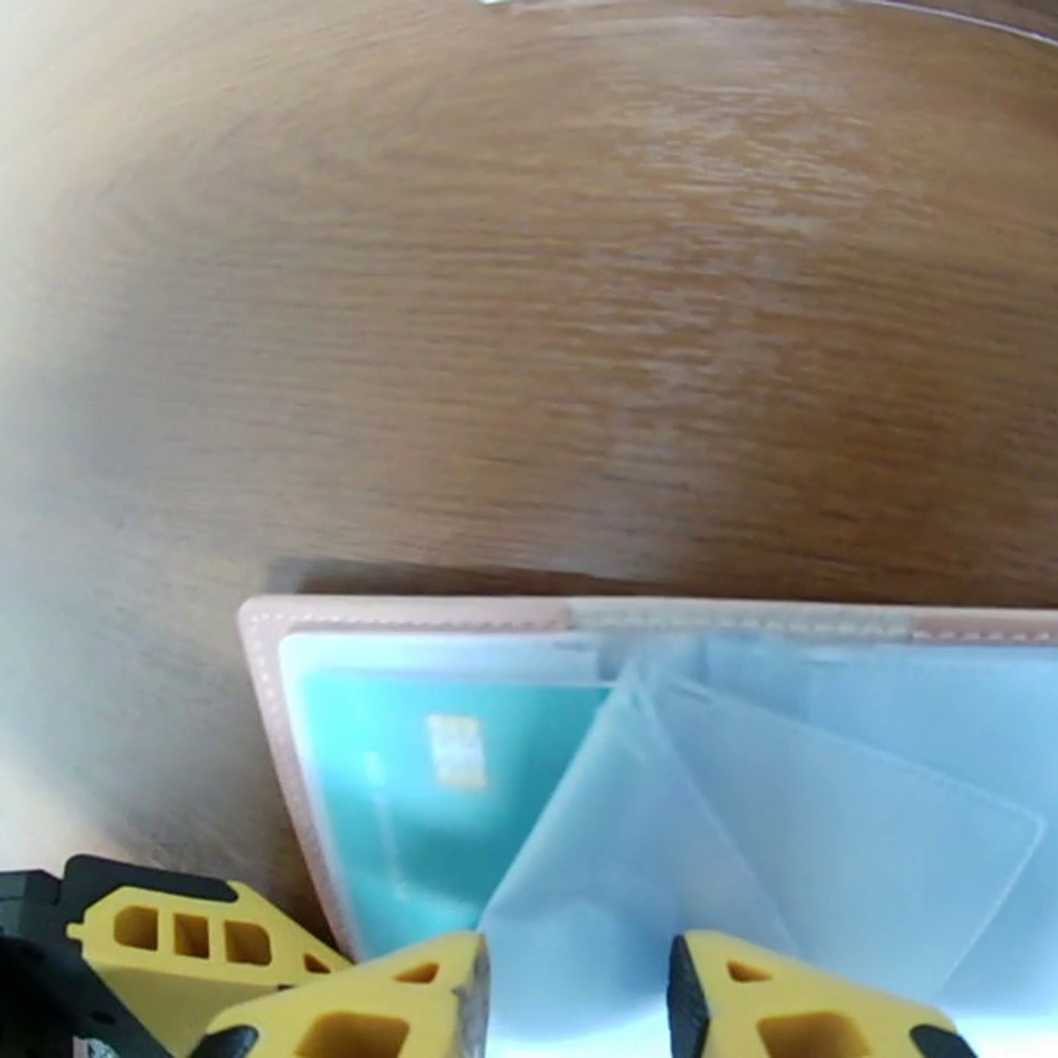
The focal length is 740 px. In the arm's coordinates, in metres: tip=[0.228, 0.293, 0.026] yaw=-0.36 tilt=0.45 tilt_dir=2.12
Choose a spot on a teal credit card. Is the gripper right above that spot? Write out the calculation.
Teal credit card: at (435, 773)
Where the gripper would land: (641, 910)
Gap right in the picture ≈ -0.033 m
Gap up in the picture ≈ 0.016 m
Picture right, in the arm's axes = (cos(yaw), sin(yaw)) = (cos(-0.36), sin(-0.36)) = (0.936, -0.352)
Picture up, in the arm's axes = (-sin(yaw), cos(yaw)) = (0.352, 0.936)
Move = gap right · picture right + gap up · picture up = -0.033 · (0.936, -0.352) + 0.016 · (0.352, 0.936) = (-0.025, 0.027) m
Target = tip + move = (0.228, 0.293) + (-0.025, 0.027) = (0.203, 0.320) m
Length of the move = √((-0.025)² + 0.027²) = 0.037 m
Lined up (within 0.02 m)? 0.037 ≥ 0.02, so no
